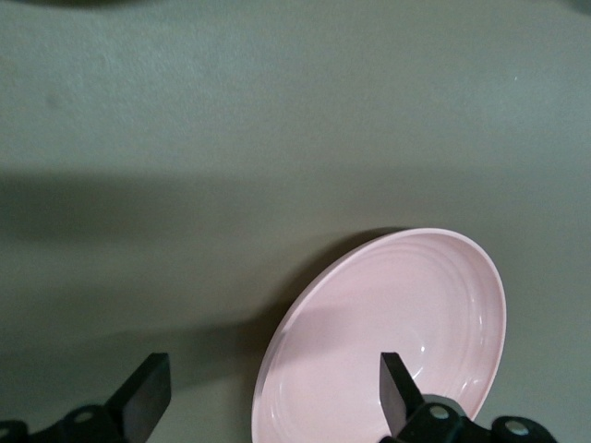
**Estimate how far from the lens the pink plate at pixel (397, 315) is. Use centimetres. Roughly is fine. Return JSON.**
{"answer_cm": 24}

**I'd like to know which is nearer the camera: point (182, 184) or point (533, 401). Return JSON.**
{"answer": "point (182, 184)"}

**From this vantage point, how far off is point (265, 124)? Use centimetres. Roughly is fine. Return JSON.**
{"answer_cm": 18}

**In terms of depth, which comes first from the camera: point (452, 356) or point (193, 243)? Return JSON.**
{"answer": "point (193, 243)"}

